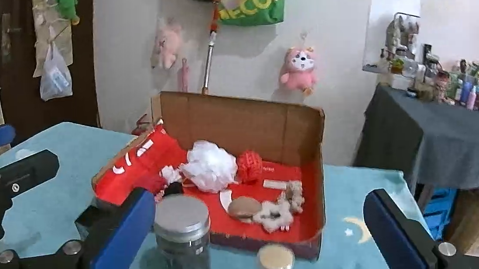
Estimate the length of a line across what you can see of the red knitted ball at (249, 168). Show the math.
Actual size ≈ 6.0 cm
Opposite edges: (249, 150), (249, 182)
Size in the image = 182 − 150 = 32 px
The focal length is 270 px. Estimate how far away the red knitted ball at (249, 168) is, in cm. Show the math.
Depth = focal length × actual size ÷ size in the image = 270 × 6.0 ÷ 32 = 50.6 cm
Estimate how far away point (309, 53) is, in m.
1.32
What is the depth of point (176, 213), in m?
0.24
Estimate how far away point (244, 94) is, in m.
1.51
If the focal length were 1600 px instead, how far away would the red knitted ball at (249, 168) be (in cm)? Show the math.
Depth = focal length × actual size ÷ size in the image = 1600 × 6.0 ÷ 32 = 300.0 cm
